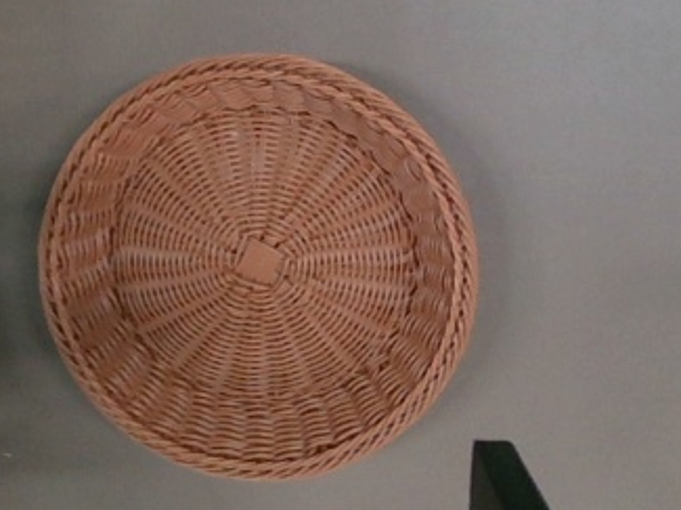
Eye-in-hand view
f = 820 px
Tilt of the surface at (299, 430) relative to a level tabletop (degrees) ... 49 deg
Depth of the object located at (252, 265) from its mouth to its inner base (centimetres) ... 4.5 centimeters
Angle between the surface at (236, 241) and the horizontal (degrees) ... 3 deg
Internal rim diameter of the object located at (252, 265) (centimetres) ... 27.4 centimeters
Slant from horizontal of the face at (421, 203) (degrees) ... 58 deg
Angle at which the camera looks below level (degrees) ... 75 deg
